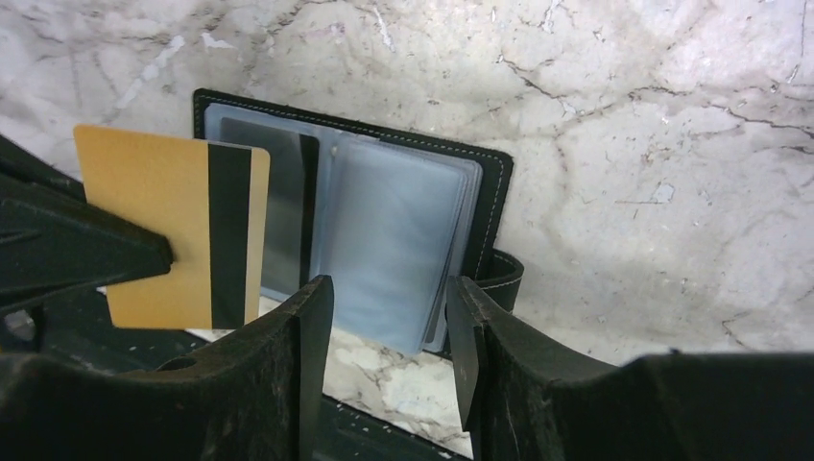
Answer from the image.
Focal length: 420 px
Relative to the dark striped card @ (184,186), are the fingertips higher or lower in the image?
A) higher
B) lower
B)
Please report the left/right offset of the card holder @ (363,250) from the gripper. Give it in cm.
left 1.4 cm
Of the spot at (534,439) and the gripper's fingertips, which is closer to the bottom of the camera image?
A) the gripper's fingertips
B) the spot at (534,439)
B)
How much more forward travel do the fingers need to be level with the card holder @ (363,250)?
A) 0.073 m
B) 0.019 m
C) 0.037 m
C)
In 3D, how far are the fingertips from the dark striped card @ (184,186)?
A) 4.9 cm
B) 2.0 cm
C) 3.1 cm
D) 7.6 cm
D)
